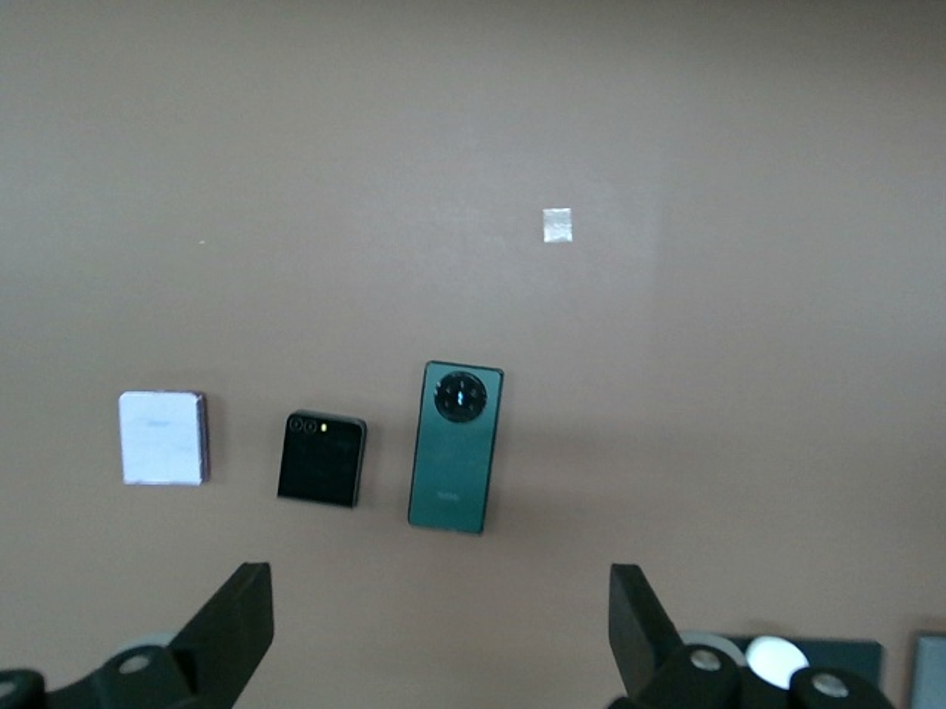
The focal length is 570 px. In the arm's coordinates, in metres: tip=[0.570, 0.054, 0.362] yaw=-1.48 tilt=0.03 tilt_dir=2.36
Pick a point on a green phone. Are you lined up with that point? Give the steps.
Green phone: at (461, 395)
Spot straight below the gripper: (476, 386)
Error right in the picture ≈ -0.013 m
Error up in the picture ≈ -0.008 m
Picture right, in the arm's axes = (cos(yaw), sin(yaw)) = (cos(-1.48), sin(-1.48)) = (0.091, -0.996)
Picture up, in the arm's axes = (-sin(yaw), cos(yaw)) = (0.996, 0.091)
Move = error right × picture right + error up × picture up = -0.013 × (0.091, -0.996) + (-0.008) × (0.996, 0.091) = (-0.009, 0.012) m
Target = tip + move = (0.570, 0.054) + (-0.009, 0.012) = (0.561, 0.066) m
Distance to move = √((-0.009)² + 0.012²) = 0.015 m
Lined up (within 0.02 m)? 0.015 < 0.02, so yes
